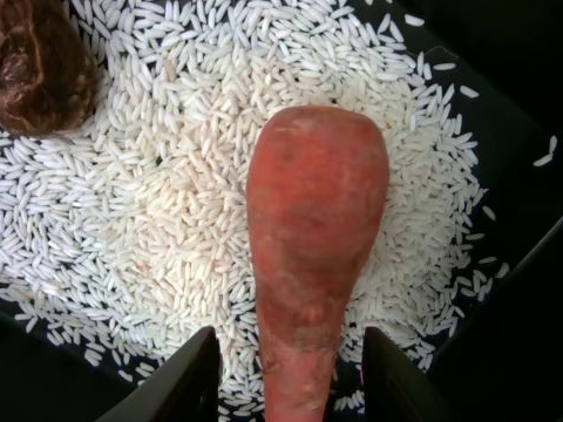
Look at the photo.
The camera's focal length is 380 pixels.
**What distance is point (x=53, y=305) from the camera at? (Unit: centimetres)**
Approx. 13.8 centimetres

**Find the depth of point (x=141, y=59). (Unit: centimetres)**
Approx. 11.6 centimetres

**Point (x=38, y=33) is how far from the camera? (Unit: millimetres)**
Approx. 89 millimetres

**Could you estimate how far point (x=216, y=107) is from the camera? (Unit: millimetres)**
Approx. 119 millimetres

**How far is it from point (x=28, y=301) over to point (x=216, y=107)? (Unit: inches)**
Approx. 3.8 inches

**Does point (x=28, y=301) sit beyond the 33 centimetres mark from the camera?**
Nope

